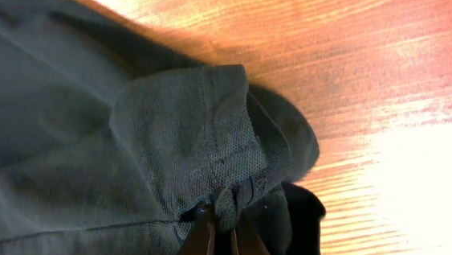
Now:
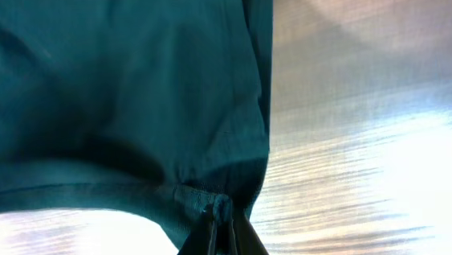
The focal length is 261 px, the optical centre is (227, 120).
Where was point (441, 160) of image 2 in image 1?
out of view
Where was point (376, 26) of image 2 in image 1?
out of view
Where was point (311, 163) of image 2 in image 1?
[359, 177]
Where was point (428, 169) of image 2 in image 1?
out of view
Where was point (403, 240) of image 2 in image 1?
out of view
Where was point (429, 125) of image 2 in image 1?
out of view
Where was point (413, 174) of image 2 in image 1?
out of view
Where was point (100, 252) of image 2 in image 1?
out of view
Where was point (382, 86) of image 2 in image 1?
out of view
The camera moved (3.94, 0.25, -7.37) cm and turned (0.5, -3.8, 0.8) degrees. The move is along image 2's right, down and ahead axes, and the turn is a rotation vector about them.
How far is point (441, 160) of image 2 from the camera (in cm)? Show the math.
Match in image 1: out of view, so can't triangulate
Estimated depth ≈ 27.3 cm
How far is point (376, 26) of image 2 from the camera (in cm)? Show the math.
Match in image 1: out of view, so can't triangulate
Estimated depth ≈ 25.4 cm
